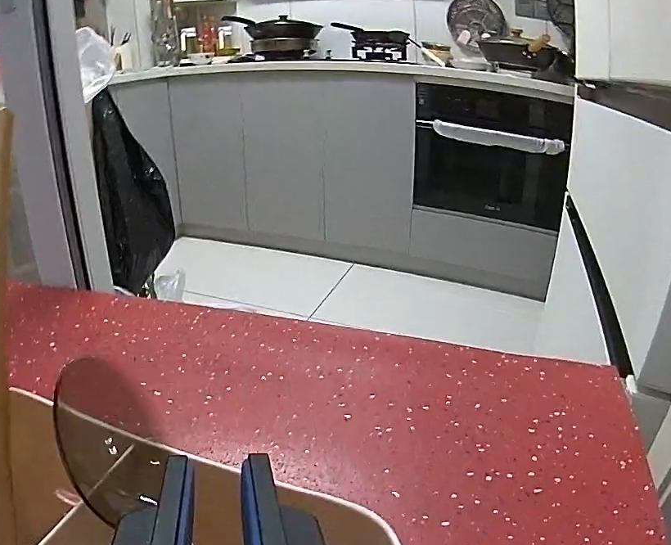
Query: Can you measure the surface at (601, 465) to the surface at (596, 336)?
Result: I get 38.3cm.
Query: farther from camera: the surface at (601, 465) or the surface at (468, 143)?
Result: Looks like the surface at (468, 143).
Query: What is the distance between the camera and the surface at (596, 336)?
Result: About 63.4cm.
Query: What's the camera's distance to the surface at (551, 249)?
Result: The surface at (551, 249) sits about 167.9cm away.
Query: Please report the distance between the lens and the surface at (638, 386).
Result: The depth is 42.5cm.
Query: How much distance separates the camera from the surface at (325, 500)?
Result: It's 11.8cm away.
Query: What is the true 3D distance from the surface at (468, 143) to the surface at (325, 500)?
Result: Just about 167.5cm.
